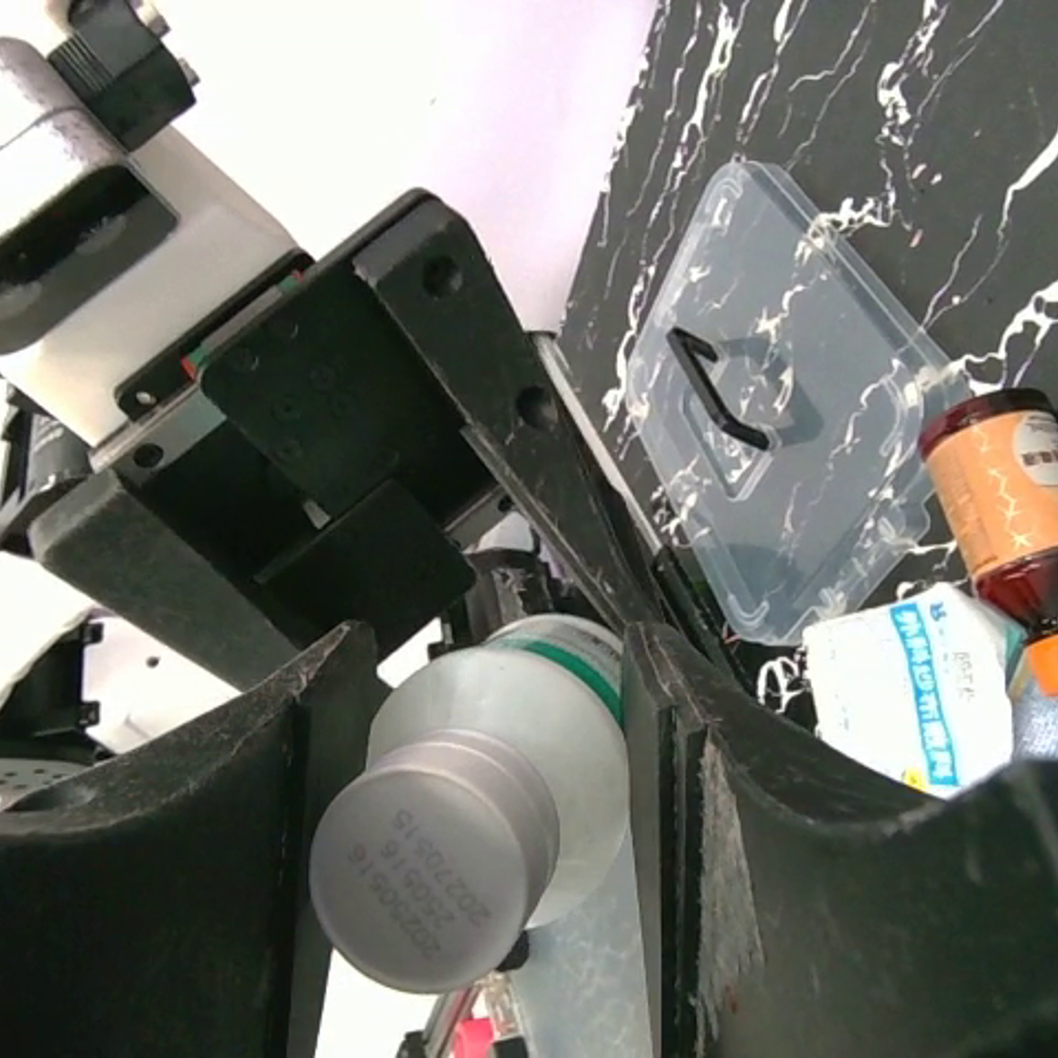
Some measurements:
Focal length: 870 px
- distance from camera to the white bottle at pixel (481,825): 10.4 cm
- the white bottle at pixel (481,825) width (real): 4.1 cm
- the orange-capped dark bottle at pixel (1039,549) ↔ the white bottle at pixel (481,825) distance: 23.2 cm
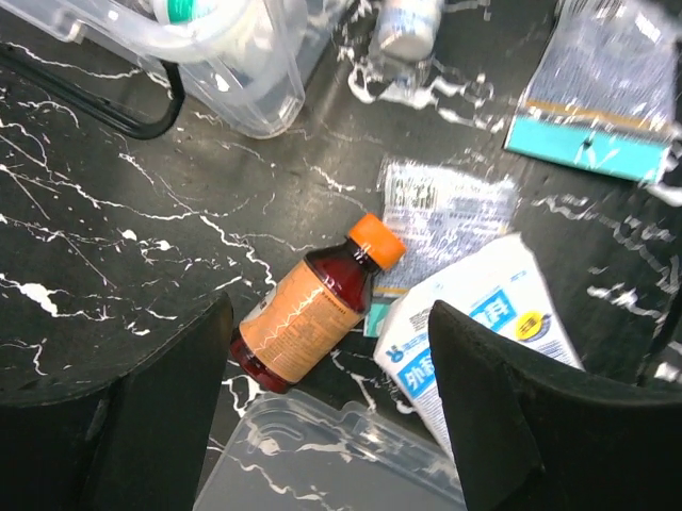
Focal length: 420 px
- distance from camera to the orange-capped dark bottle: 19.8 cm
- the orange-capped dark bottle width (real): 4.0 cm
